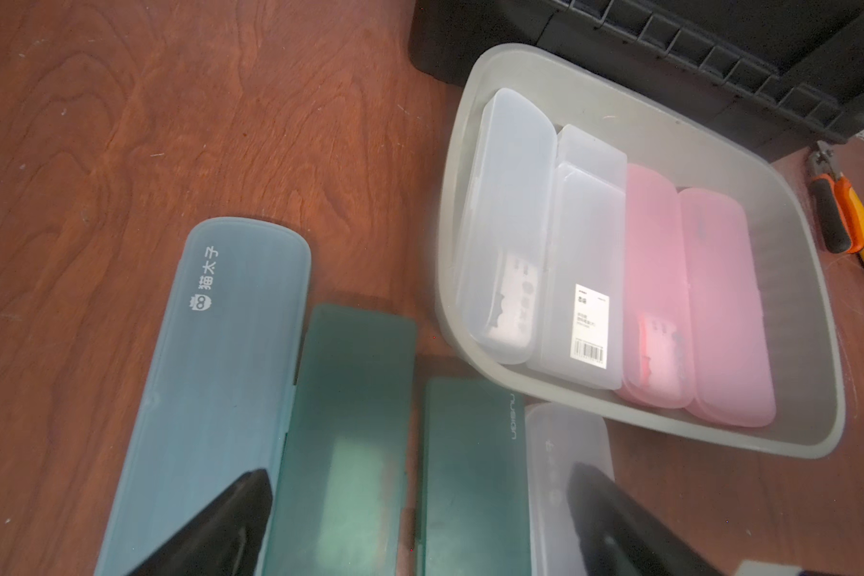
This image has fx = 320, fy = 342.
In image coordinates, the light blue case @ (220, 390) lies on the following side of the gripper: left.
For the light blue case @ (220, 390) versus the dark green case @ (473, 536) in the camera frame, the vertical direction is up.
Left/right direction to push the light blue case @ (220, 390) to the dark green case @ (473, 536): right.
